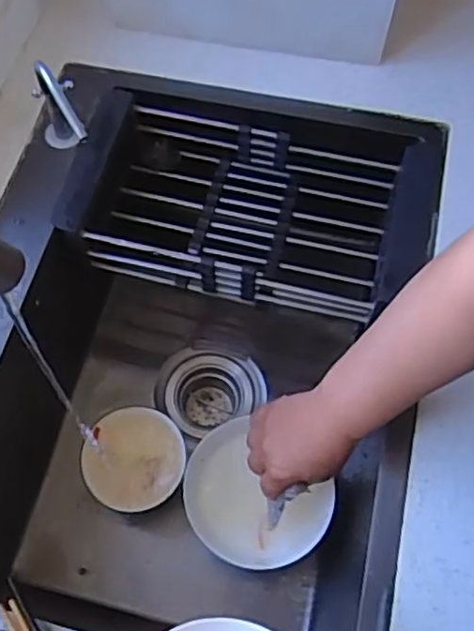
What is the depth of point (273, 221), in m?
0.655
